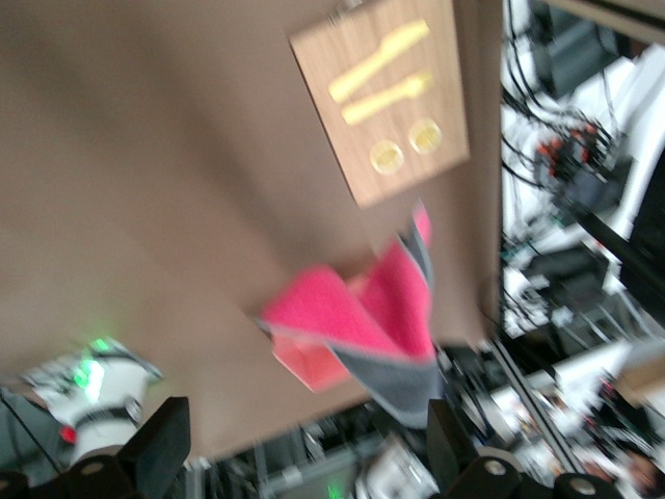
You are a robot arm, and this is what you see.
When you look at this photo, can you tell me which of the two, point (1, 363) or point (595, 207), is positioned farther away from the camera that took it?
point (595, 207)

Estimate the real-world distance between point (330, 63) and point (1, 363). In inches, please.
36.1 inches

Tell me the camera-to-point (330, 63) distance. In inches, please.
24.0 inches

